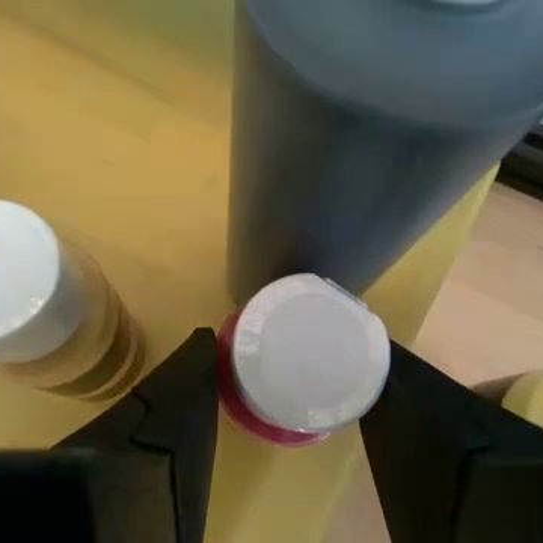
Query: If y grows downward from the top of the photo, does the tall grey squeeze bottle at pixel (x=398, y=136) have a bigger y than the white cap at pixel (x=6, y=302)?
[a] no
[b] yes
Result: [a]
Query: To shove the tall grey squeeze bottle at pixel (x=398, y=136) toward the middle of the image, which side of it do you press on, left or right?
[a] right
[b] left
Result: [a]
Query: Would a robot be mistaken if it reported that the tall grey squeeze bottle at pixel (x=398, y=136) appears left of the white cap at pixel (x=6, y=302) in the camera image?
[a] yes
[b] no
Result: [a]
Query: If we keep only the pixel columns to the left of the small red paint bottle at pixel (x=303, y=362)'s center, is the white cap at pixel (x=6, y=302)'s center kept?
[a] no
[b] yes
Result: [b]
